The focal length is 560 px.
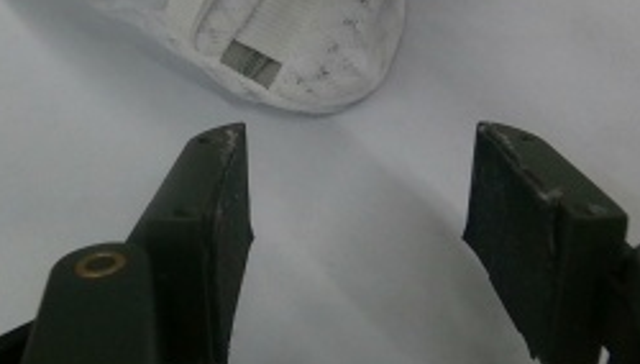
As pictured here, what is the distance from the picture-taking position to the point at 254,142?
140 millimetres

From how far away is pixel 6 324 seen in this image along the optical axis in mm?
130

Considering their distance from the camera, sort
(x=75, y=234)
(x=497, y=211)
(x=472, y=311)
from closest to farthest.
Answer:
(x=497, y=211) < (x=472, y=311) < (x=75, y=234)

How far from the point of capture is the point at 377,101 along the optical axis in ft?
0.456

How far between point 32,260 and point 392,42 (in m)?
0.104

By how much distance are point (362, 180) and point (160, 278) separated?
0.068 m

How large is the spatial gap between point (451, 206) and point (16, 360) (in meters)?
0.090

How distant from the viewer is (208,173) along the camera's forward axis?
0.082m

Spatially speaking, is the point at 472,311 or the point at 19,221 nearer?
the point at 472,311

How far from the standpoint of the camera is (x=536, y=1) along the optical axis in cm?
14.4

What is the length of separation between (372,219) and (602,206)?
0.200ft

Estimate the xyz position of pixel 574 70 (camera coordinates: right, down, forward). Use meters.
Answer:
(0.063, -0.028, 0.135)

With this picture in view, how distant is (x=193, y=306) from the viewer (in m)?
0.072

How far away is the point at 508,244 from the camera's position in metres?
0.088

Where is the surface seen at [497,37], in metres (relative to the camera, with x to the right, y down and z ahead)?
(0.046, -0.038, 0.142)

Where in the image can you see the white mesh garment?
(288, 24)

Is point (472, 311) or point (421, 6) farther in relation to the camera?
point (421, 6)

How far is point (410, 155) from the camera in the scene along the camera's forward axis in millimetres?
132
